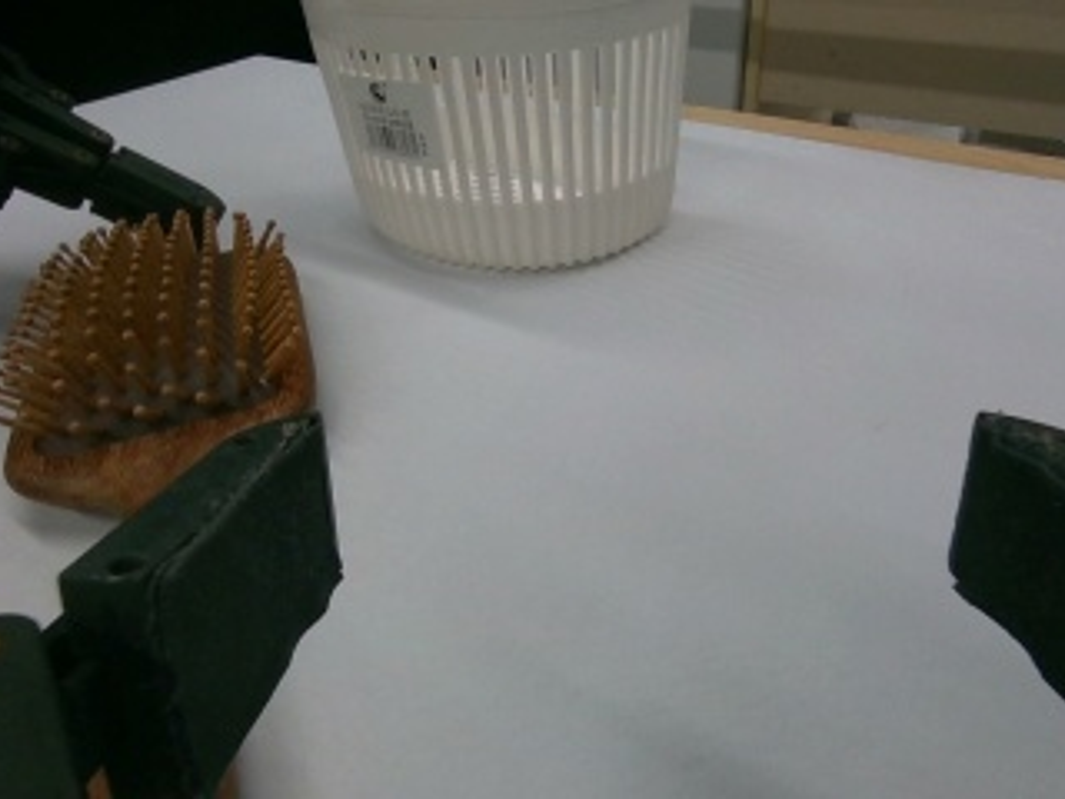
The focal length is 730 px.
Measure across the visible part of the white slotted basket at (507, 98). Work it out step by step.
Real span: about 13.4 cm
Edge pixels: (341, 134), (677, 134)
Apparent span = 677 - 341 = 336 px
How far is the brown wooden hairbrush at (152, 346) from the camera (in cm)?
21.0
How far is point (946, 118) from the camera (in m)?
1.28
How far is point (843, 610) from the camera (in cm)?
16.0
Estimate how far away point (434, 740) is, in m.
0.14
